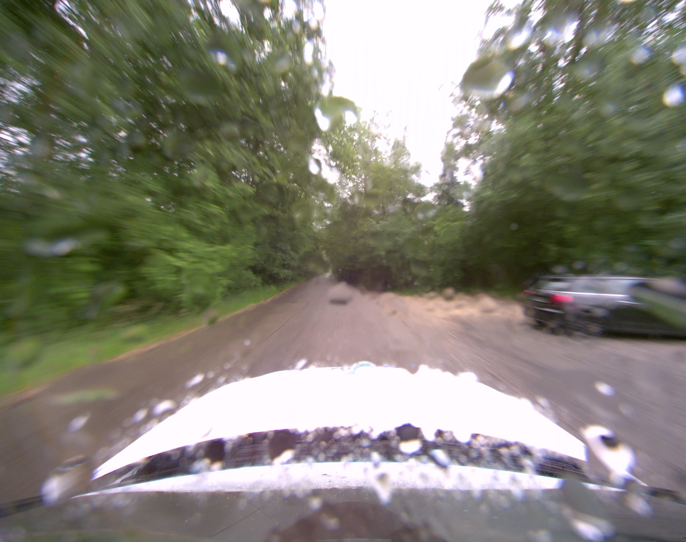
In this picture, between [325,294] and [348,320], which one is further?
[325,294]

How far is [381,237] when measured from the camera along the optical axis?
19.2m

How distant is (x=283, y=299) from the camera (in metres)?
13.9

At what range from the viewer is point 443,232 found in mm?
16068

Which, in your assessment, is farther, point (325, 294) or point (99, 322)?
point (325, 294)

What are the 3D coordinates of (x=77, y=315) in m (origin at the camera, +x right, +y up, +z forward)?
(-5.56, -0.92, 5.27)

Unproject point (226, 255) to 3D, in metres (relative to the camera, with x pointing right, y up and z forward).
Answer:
(-3.56, 0.41, 7.52)

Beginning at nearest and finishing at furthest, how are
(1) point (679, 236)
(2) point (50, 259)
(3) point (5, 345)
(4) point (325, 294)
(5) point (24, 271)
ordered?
(3) point (5, 345)
(5) point (24, 271)
(2) point (50, 259)
(1) point (679, 236)
(4) point (325, 294)

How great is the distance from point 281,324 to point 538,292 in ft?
22.9

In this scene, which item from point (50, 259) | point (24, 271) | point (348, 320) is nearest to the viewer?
point (24, 271)

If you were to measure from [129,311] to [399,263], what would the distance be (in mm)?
16364

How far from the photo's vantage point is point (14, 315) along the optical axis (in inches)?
180

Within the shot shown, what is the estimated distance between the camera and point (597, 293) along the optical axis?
18.9 ft

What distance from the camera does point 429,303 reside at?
39.5 ft

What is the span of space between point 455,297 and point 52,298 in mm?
15127

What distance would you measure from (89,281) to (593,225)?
19.3 metres

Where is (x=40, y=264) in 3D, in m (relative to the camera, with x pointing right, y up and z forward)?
(-6.37, 0.09, 5.33)

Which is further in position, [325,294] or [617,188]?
[325,294]

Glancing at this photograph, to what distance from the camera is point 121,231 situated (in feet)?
20.3

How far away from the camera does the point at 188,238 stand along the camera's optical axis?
7.13 metres

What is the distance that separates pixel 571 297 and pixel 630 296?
117cm

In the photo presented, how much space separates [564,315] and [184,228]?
10714 mm

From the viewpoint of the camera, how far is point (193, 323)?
7148 millimetres
